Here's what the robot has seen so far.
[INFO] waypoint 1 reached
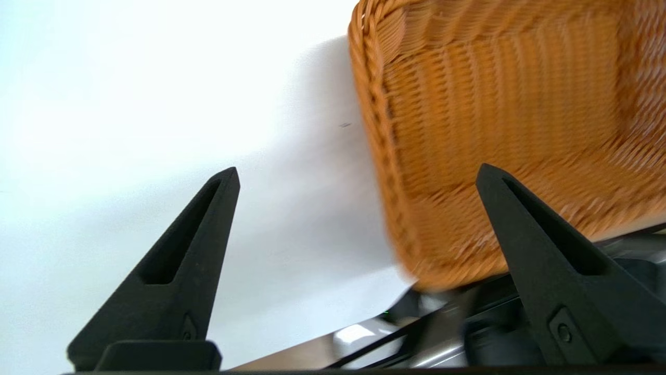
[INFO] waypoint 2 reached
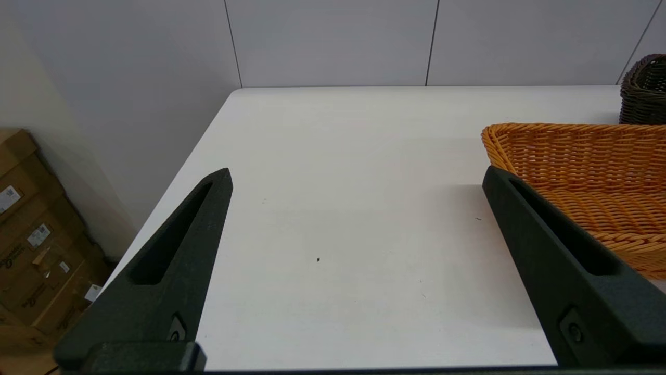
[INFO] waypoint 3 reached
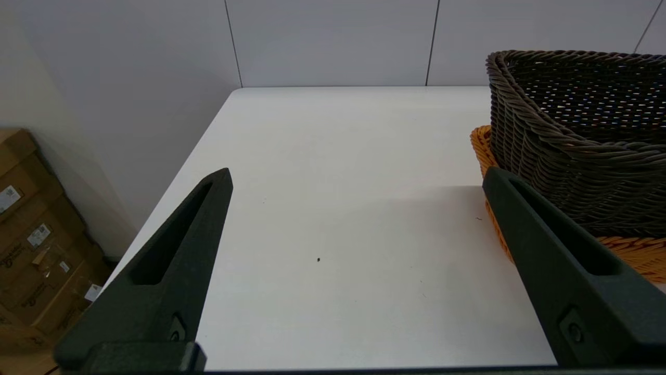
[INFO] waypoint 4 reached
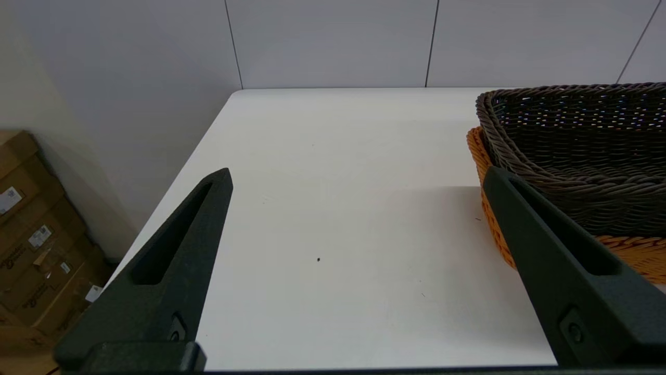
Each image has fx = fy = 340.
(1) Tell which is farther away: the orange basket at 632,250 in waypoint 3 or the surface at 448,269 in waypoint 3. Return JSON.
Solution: {"value": "surface at 448,269 in waypoint 3"}
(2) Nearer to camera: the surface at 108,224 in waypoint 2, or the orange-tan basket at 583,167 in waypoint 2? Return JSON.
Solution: {"value": "orange-tan basket at 583,167 in waypoint 2"}
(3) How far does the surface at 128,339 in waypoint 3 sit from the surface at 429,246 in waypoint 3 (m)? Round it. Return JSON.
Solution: {"value_m": 0.35}
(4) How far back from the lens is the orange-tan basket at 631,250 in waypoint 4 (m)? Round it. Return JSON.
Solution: {"value_m": 0.27}
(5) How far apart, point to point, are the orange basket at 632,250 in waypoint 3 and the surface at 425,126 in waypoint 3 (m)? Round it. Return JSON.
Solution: {"value_m": 0.37}
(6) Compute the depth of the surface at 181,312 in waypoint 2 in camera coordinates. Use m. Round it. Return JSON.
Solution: {"value_m": 0.08}
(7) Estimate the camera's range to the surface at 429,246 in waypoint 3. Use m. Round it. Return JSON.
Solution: {"value_m": 0.38}
